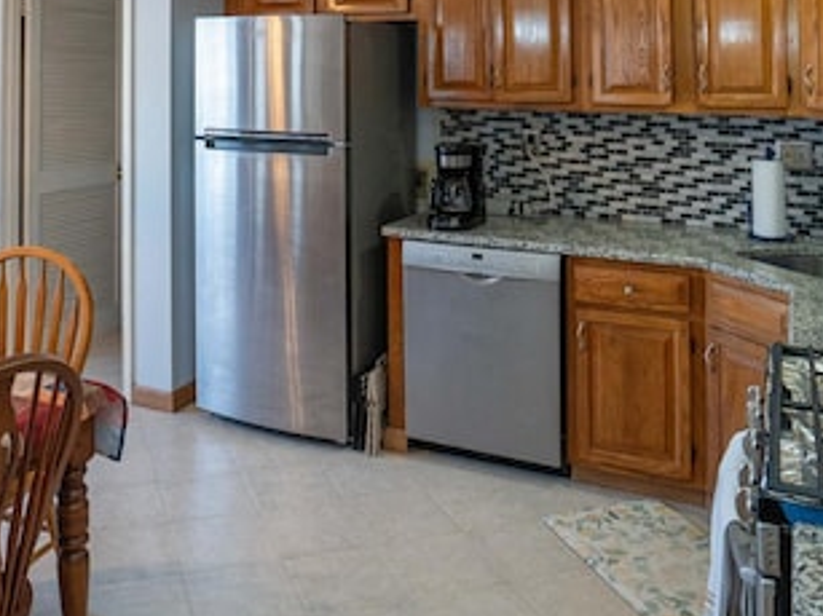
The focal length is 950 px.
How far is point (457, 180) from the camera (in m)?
3.959
